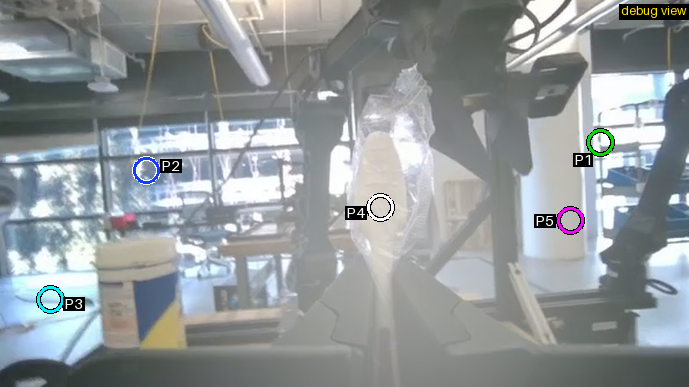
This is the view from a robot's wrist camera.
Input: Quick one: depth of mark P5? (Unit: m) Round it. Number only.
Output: 4.0
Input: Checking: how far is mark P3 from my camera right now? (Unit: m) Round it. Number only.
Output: 3.8
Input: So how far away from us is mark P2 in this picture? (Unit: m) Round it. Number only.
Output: 4.5
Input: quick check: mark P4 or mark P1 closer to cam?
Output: mark P4
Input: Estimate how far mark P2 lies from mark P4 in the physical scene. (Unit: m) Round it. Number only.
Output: 5.0
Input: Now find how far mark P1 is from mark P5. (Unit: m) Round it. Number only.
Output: 1.2
